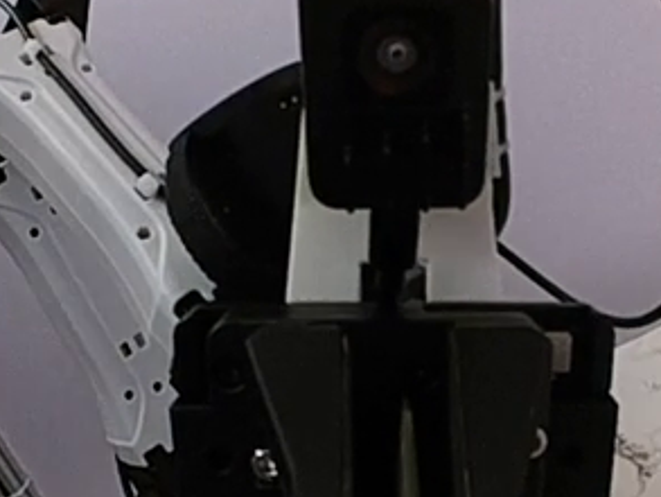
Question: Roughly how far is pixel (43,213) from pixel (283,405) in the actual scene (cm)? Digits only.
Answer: 31.6

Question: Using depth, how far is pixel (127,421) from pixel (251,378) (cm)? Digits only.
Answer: 30.5

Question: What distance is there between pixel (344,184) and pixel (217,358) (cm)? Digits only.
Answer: 4.6

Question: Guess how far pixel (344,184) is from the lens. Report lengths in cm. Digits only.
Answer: 15.5

